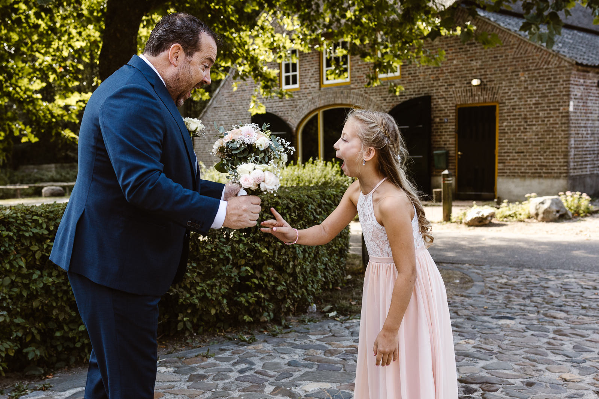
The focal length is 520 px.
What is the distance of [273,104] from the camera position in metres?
20.2

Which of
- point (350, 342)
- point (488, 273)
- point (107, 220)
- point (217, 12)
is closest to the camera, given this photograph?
point (107, 220)

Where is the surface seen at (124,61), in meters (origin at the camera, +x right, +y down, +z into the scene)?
(-2.47, -1.95, 7.31)

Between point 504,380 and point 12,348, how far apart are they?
3.63 metres

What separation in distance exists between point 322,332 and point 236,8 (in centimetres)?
696

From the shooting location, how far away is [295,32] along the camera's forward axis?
38.2 ft

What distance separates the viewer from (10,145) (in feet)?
34.2

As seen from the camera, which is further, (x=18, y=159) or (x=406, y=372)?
(x=18, y=159)

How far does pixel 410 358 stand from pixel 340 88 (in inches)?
659

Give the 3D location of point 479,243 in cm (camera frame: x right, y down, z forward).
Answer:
(340, 84, 977)

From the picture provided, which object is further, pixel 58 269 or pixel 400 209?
pixel 58 269

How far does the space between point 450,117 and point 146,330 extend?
15218mm

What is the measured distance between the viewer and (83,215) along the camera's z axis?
216cm

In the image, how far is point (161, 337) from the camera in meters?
4.84

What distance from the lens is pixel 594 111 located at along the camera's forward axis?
15281mm

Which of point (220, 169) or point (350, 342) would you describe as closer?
point (220, 169)

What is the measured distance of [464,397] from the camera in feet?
11.8

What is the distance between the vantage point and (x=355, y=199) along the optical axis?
288 centimetres

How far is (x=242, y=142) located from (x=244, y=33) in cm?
977

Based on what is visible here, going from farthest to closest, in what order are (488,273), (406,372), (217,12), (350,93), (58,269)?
(350,93) → (217,12) → (488,273) → (58,269) → (406,372)

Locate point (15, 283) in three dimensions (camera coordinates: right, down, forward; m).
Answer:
(-2.08, 0.62, 3.79)

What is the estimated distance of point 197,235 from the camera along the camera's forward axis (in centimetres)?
472

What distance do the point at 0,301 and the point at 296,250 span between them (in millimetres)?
2672
